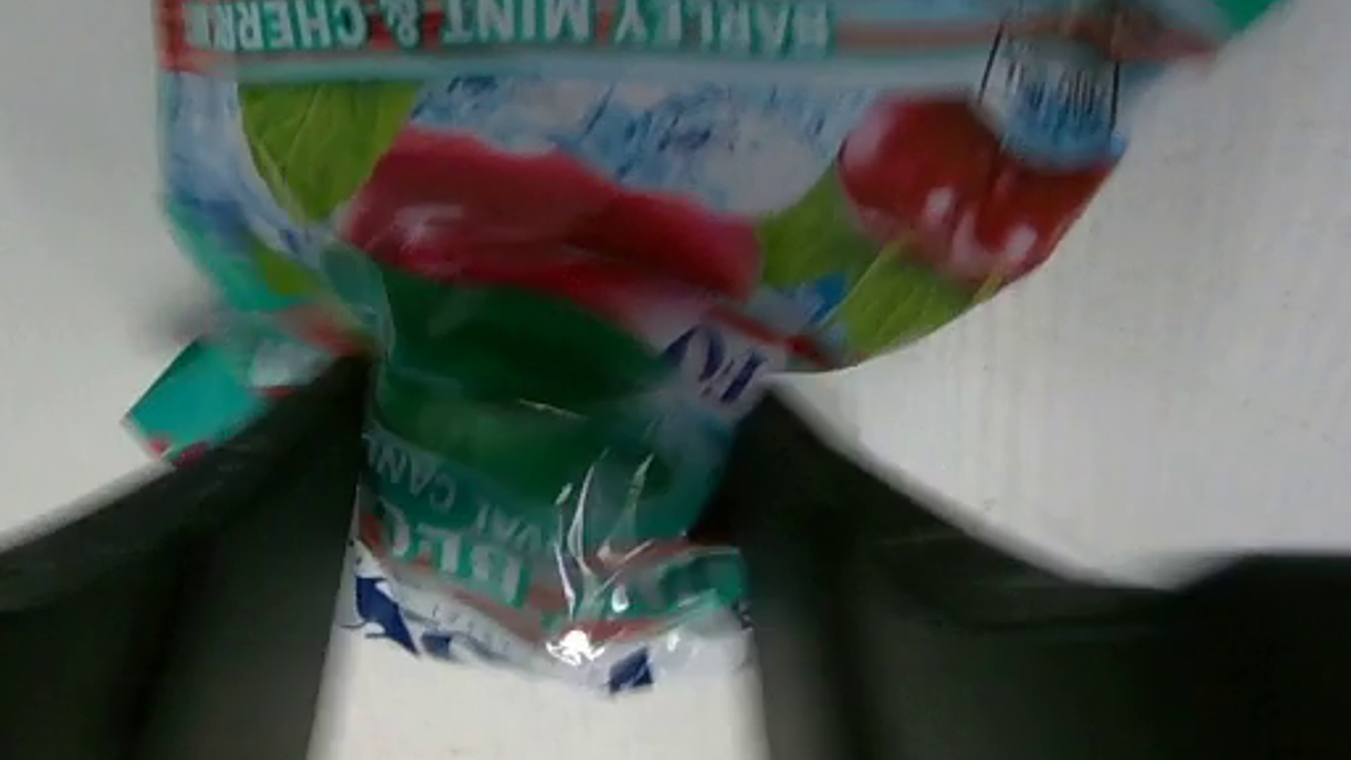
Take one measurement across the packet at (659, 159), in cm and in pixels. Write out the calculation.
Real size ~ 11.3 cm
Opposite edges: (164, 159), (1117, 159)
Apparent size = 1117 - 164 = 953 px
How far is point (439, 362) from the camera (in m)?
0.118
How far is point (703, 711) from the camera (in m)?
0.209
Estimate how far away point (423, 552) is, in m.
0.124
